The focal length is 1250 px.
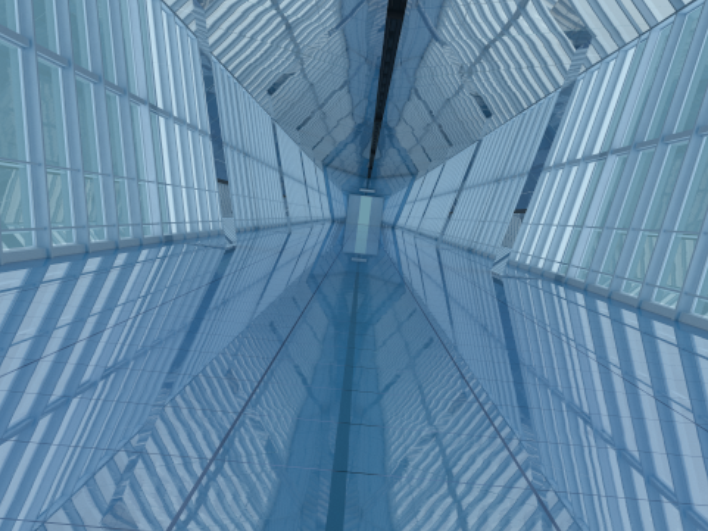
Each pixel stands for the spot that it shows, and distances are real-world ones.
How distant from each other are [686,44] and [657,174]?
1689 centimetres

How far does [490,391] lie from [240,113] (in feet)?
120

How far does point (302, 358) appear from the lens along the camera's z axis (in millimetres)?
7489

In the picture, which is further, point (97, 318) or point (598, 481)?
point (97, 318)

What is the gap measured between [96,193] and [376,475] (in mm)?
27059

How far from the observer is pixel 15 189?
89.0ft

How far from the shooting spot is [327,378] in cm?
671

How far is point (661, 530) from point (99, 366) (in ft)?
10.1

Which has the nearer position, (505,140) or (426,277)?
(426,277)

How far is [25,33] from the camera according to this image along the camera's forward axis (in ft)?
48.1

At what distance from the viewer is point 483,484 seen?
4454 mm

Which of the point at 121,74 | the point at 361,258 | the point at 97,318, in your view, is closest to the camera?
the point at 97,318

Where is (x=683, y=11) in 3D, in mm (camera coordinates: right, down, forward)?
(5378, -3860, 20274)

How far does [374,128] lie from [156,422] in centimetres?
4181

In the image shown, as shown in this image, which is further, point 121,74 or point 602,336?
point 121,74

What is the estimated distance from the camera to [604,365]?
344 inches

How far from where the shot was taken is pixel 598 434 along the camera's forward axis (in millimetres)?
5736

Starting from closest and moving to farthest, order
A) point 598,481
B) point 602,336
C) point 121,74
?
point 598,481 → point 602,336 → point 121,74

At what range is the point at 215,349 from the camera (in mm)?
7508

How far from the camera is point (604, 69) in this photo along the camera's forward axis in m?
23.1

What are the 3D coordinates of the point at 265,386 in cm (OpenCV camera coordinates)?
(-38, 49, 624)

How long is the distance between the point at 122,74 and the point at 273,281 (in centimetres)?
751

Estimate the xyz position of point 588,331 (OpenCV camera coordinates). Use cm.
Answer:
(202, 55, 1165)
